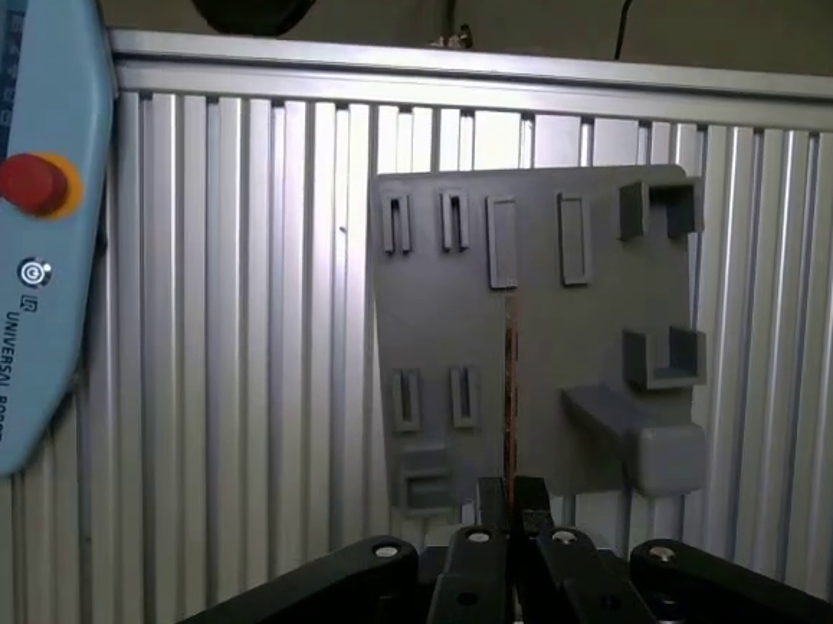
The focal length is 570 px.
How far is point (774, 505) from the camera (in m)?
0.40
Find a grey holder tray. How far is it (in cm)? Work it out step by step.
Position in the image: (586, 243)
Edges: (380, 345), (698, 333)
Apparent size = √((698 - 380)² + (345 - 333)²) = 318 px
True size ≈ 19.8 cm
Depth = focal length · true size / apparent size = 570 · 19.8 / 318 = 35.5 cm
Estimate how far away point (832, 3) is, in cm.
121.5
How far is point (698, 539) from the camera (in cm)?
39.8
